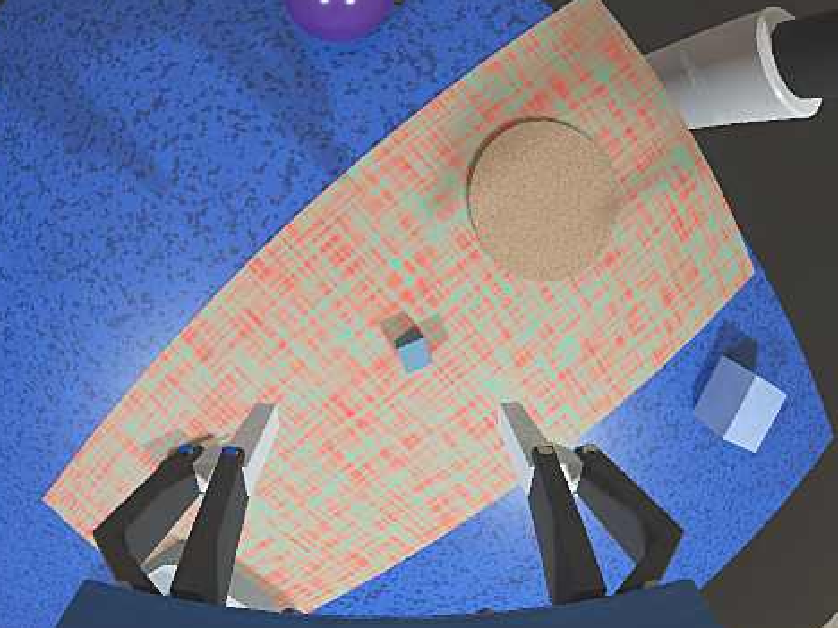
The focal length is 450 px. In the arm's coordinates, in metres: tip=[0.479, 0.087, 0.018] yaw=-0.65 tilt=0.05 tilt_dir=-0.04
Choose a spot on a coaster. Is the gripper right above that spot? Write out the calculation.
Coaster: pixel (543, 201)
Going straight down, the gripper lands at: (380, 330)
Gap right in the image ≈ 0.095 m
Gap up in the image ≈ 0.077 m
Image right, in the arm's axes = (cos(yaw), sin(yaw)) = (cos(-0.65), sin(-0.65)) = (0.796, -0.605)
Image up, in the arm's axes = (-sin(yaw), cos(yaw)) = (0.605, 0.796)
Move = gap right × image right + gap up × image up = 0.095 × (0.796, -0.605) + 0.077 × (0.605, 0.796) = (0.122, 0.004) m
New position = tip + move = (0.479, 0.087) + (0.122, 0.004) = (0.601, 0.091) m
Distance to move = √(0.122² + 0.004²) = 0.122 m
Lined up (within 0.02 m)? 0.122 ≥ 0.02, so no
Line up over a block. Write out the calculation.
Block: pixel (412, 351)
Going straight down, the gripper lands at: (380, 330)
Gap right in the image ≈ 0.017 m
Gap up in the image ≈ -0.008 m
Image right, in the arm's axes = (cos(yaw), sin(yaw)) = (cos(-0.65), sin(-0.65)) = (0.796, -0.605)
Image up, in the arm's axes = (-sin(yaw), cos(yaw)) = (0.605, 0.796)
Move = gap right × image right + gap up × image up = 0.017 × (0.796, -0.605) + (-0.008) × (0.605, 0.796) = (0.009, -0.017) m
New position = tip + move = (0.479, 0.087) + (0.009, -0.017) = (0.488, 0.070) m
Distance to move = √(0.009² + (-0.017)²) = 0.019 m
Already lined up (within 0.02 m)? 0.019 < 0.02, so yes
